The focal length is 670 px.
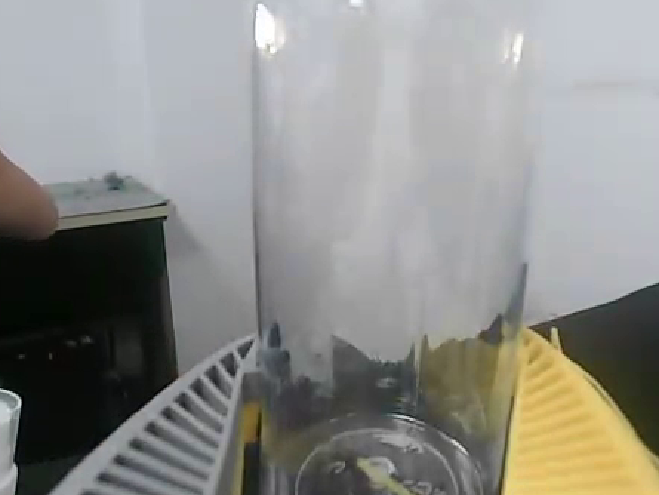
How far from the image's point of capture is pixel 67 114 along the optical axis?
1.526 metres

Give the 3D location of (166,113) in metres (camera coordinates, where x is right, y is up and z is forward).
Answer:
(-0.362, 0.299, 1.504)

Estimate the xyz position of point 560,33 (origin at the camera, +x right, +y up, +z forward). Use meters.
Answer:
(0.265, 0.245, 0.751)

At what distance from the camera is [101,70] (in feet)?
4.948

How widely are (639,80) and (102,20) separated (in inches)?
46.53

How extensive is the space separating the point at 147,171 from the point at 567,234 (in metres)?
1.055

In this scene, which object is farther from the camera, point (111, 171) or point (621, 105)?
point (111, 171)

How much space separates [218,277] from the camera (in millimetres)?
1524

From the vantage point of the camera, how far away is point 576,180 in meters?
0.782

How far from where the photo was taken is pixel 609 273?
0.779 m

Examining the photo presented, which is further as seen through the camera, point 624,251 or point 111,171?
point 111,171

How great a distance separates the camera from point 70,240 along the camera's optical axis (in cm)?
137.6

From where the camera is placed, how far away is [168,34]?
1435 mm

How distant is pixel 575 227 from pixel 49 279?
1.036m

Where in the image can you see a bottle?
(388,169)

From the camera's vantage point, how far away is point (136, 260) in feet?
4.686

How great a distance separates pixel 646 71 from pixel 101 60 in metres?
1.188
